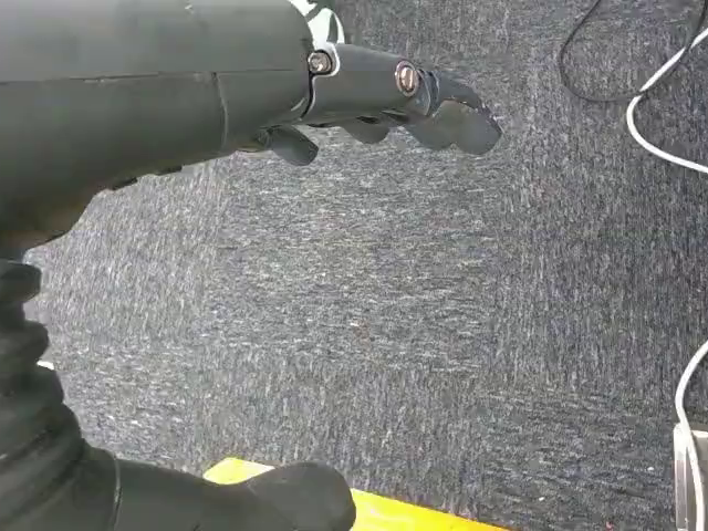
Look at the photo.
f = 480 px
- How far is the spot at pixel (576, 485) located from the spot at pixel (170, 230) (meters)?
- 0.677m.
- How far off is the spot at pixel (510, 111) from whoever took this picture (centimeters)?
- 58.7cm.
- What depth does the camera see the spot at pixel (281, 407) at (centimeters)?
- 62.3cm.
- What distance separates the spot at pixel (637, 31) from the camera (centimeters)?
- 54.2cm.
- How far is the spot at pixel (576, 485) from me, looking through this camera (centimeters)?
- 45.7cm.
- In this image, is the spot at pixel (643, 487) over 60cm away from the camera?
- Nope.
